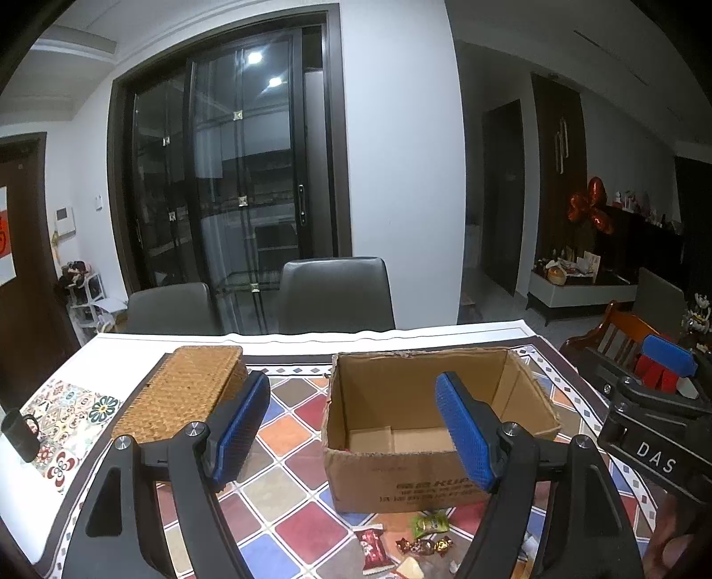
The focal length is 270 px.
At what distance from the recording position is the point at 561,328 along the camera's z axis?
1.907 meters

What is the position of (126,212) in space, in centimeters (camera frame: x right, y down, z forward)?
(-153.9, -61.6, 130.8)

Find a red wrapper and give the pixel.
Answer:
(371, 545)

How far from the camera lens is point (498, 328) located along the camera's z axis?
66.2cm

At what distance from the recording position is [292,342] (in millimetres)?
657

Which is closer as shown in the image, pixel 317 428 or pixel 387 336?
pixel 317 428

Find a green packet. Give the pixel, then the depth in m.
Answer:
[429, 523], 0.231 m

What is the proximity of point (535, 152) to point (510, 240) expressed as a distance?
1062 mm

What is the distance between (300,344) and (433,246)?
0.984 m

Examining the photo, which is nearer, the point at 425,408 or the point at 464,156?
the point at 425,408

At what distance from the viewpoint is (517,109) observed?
186.5 cm

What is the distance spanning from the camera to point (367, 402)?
14.25 inches

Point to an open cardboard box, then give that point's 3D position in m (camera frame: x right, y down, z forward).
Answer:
(400, 481), at (0.045, 0.168, 0.216)

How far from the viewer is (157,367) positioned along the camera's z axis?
0.545 meters

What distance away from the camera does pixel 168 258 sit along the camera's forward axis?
60.27 inches

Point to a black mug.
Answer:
(19, 434)

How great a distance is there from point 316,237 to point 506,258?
7.707 feet

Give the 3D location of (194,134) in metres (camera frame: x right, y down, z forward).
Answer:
(-0.928, -0.987, 1.186)

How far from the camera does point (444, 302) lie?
1.487m

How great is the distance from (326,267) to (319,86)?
1.039 meters

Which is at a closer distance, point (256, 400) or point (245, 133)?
point (256, 400)

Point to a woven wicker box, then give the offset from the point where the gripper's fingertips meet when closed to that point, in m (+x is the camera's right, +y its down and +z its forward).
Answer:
(191, 392), offset (-0.244, 0.101, 0.218)
